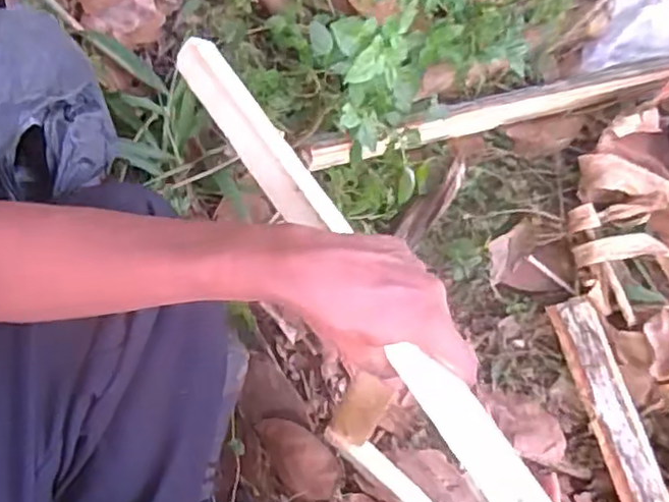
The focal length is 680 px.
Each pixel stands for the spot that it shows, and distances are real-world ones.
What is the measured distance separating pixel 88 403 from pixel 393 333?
214mm

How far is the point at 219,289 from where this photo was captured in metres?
0.410

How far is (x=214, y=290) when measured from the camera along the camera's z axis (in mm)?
411

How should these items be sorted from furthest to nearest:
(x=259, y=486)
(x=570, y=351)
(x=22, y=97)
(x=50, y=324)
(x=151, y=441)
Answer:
1. (x=570, y=351)
2. (x=259, y=486)
3. (x=22, y=97)
4. (x=151, y=441)
5. (x=50, y=324)

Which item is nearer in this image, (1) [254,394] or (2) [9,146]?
(2) [9,146]

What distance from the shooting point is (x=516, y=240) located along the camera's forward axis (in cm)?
72.6

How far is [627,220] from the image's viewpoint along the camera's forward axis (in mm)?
721

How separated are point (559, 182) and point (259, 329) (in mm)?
355

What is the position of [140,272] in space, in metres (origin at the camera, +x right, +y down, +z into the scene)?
(-0.119, 0.013, 0.399)

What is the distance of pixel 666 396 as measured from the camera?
2.192 ft

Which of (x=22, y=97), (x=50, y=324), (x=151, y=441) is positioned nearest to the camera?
(x=50, y=324)

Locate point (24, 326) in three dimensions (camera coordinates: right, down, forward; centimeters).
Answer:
(-20.8, 5.0, 42.8)

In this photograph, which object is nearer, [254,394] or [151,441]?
[151,441]

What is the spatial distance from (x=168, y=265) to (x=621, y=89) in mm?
587

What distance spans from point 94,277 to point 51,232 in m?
0.037

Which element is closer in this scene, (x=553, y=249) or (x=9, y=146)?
(x=9, y=146)

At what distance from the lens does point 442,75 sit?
77.3 cm

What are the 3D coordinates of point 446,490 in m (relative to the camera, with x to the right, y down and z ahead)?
(0.101, 0.222, 0.628)

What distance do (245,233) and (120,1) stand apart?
0.453 meters

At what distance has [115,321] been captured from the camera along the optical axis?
0.456 m

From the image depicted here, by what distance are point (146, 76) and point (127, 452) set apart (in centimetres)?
43.4

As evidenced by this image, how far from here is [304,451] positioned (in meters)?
0.591

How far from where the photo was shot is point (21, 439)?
0.434 m
